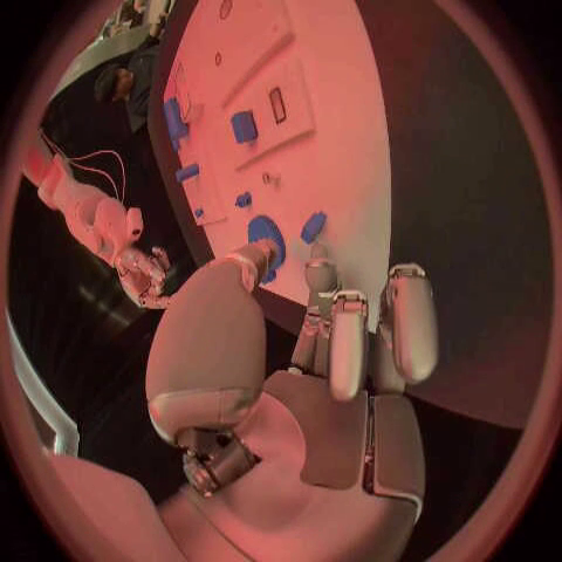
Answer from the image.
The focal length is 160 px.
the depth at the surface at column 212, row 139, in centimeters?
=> 17.7
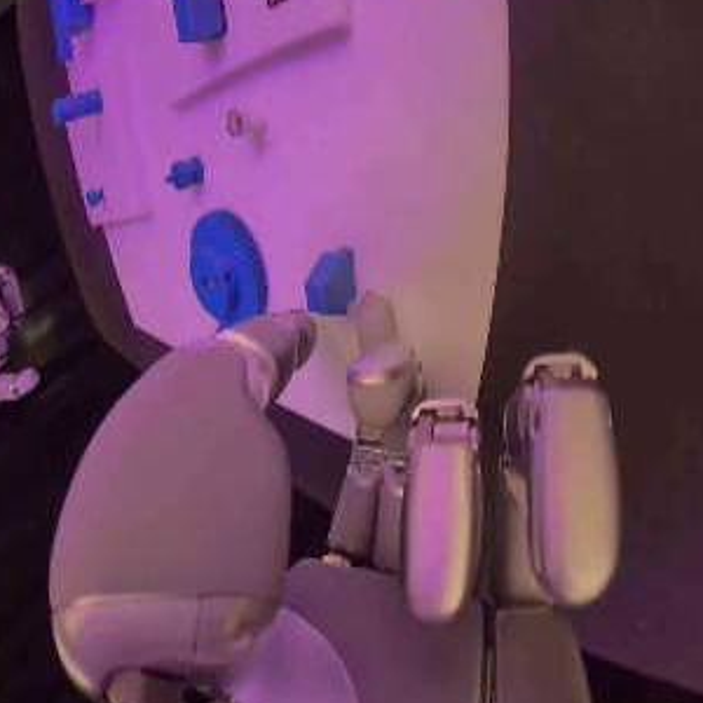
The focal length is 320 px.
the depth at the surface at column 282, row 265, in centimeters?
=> 16.1
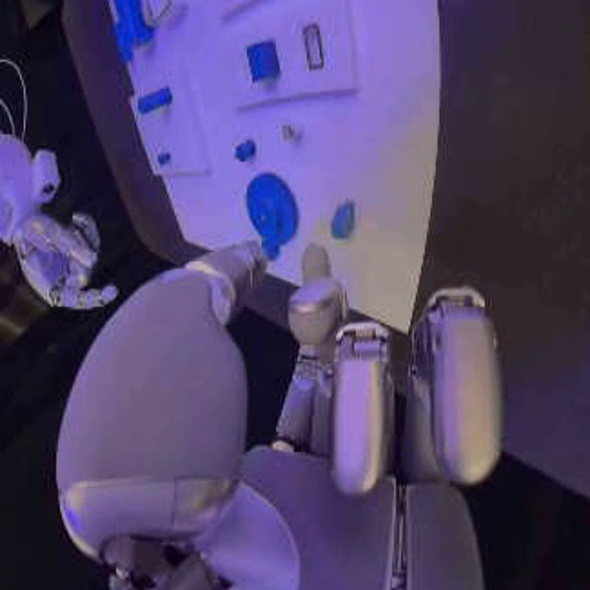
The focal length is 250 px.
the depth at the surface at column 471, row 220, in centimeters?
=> 14.3
